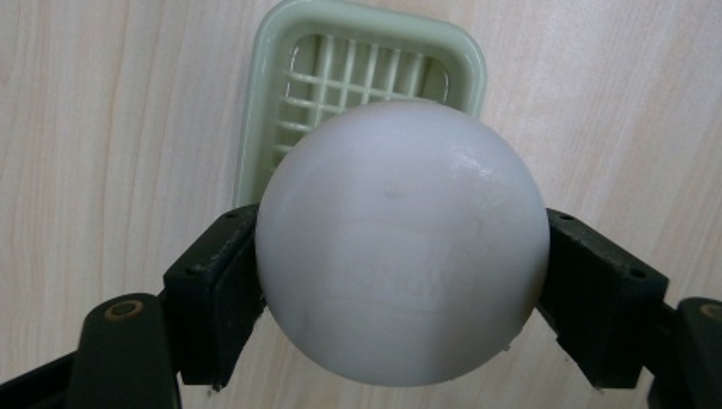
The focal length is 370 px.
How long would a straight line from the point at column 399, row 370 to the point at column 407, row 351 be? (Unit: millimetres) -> It's about 5 millimetres.
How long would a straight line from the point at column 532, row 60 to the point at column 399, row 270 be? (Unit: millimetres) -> It's about 133 millimetres.
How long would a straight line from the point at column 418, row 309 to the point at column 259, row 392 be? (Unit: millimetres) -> It's about 162 millimetres.
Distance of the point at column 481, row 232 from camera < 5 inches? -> Yes
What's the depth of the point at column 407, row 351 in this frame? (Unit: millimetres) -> 76 millimetres from the camera.
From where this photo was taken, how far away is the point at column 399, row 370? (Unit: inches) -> That's 3.0 inches.
